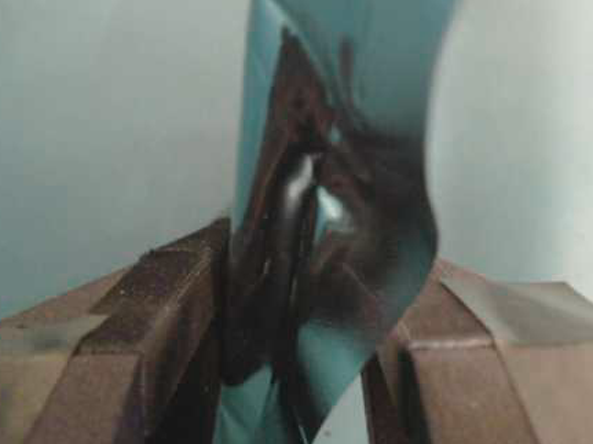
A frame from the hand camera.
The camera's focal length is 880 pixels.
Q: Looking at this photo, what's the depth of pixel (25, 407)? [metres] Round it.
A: 0.07 m
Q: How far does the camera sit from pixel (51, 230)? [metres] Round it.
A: 0.16 m
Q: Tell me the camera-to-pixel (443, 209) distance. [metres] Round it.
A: 0.18 m
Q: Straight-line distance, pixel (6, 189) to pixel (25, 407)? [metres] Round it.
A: 0.10 m
